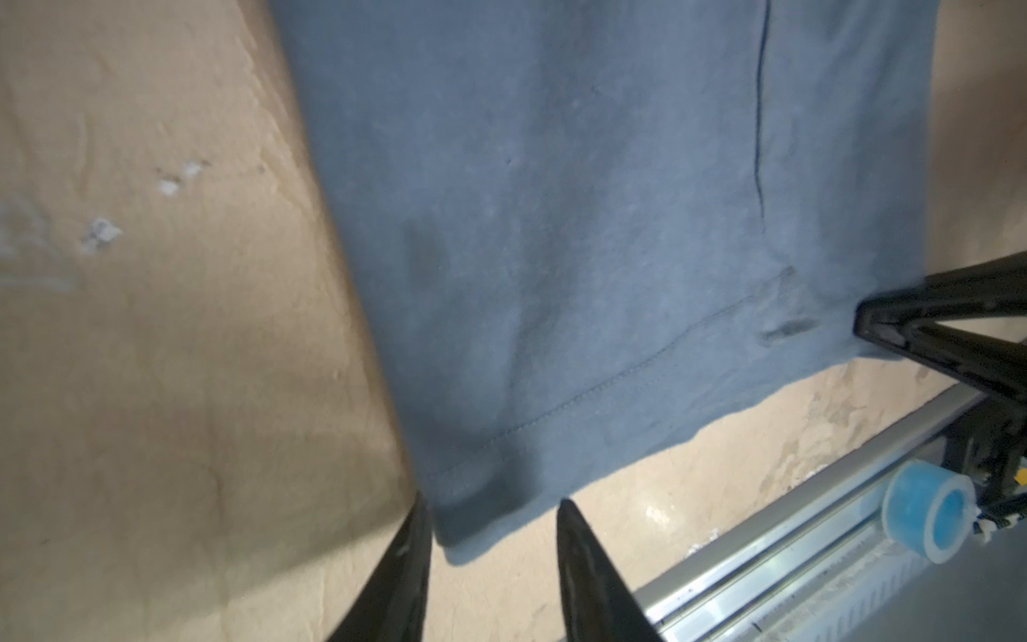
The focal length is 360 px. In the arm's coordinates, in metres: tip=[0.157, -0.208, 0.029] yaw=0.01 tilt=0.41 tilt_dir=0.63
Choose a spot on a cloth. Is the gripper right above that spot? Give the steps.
Cloth: at (622, 188)
Where the gripper would land: (474, 482)
Gap right in the image ≈ 0.038 m
Gap up in the image ≈ 0.079 m
Image right, in the arm's axes = (cos(yaw), sin(yaw)) = (cos(0.01), sin(0.01)) = (1.000, 0.010)
Image up, in the arm's axes = (-sin(yaw), cos(yaw)) = (-0.010, 1.000)
Move = gap right * image right + gap up * image up = 0.038 * (1.000, 0.010) + 0.079 * (-0.010, 1.000) = (0.037, 0.079) m
Target = tip + move = (0.157, -0.208) + (0.037, 0.079) = (0.194, -0.129) m
Distance to move = sqrt(0.037^2 + 0.079^2) = 0.087 m
Lined up (within 0.02 m)? 0.087 >= 0.02, so no
